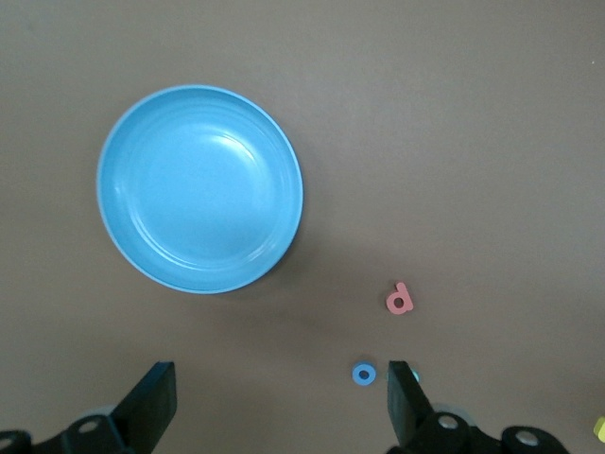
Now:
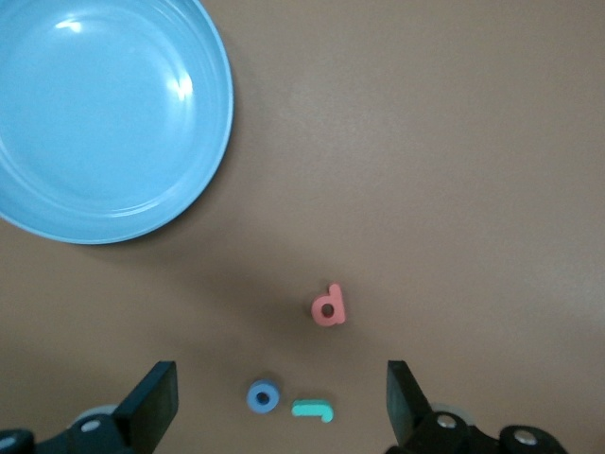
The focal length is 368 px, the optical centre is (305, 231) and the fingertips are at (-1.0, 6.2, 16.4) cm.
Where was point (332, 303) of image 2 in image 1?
[401, 297]
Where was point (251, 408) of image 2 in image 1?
[357, 382]
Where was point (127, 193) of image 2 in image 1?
[238, 249]
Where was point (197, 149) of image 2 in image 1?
[280, 209]
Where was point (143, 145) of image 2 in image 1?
[241, 215]
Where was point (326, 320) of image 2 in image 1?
[399, 309]
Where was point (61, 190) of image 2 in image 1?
[194, 257]
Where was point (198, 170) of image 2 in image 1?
[285, 224]
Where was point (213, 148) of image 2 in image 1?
[291, 205]
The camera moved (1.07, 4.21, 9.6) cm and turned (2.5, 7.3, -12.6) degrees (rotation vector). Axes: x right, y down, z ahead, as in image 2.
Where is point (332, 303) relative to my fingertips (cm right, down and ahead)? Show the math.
Same point in image 1: (401, 297)
Lens distortion: small
With the camera's turn undone = (401, 297) rotated by (-2.5, -7.3, 12.6) degrees = (335, 326)
Disparity in y = 326 - 303 = 23 px
Pixels from centre = 326 - 231 = 95 px
Depth = (focal length * move down - pixels from centre * move ahead) / disparity = (368 * 4.21 - 95 * 9.6) / 23 = (1549.28 - 912) / 23 = 637.28 / 23 = 27.7 cm
Right of the camera = (x - centre x) * depth / focal length = (332 - 305) * 27.7 / 368 = 2.0 cm
Down from the camera = (y - centre y) * depth / focal length = (303 - 231) * 27.7 / 368 = 5.4 cm
From the fingertips = (right, down, depth) - fingertips = (2.0, 5.4, 27.7) - (-1.0, 6.2, 16.4) = (3.0, -0.8, 11.3) cm
Would the fingertips close on that exact spot? no
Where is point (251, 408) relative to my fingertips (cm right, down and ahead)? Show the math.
Same point in image 1: (357, 382)
Lens distortion: small
With the camera's turn undone = (357, 382) rotated by (-2.5, -7.3, 12.6) degrees = (274, 403)
Disparity in x = 274 - 251 = 23 px
Pixels from centre = 274 - 305 = -31 px
Depth = (focal length * move right - pixels from centre * move ahead) / disparity = (368 * 1.07 - (-31) * 9.6) / 23 = (393.76 - (-297.6)) / 23 = 691.36 / 23 = 30.1 cm
Right of the camera = (x - centre x) * depth / focal length = (251 - 305) * 30.1 / 368 = -4.4 cm
Down from the camera = (y - centre y) * depth / focal length = (408 - 231) * 30.1 / 368 = 14.5 cm
From the fingertips = (right, down, depth) - fingertips = (-4.4, 14.5, 30.1) - (-1.0, 6.2, 16.4) = (-3.4, 8.3, 13.7) cm
Would the fingertips close on that exact spot? no
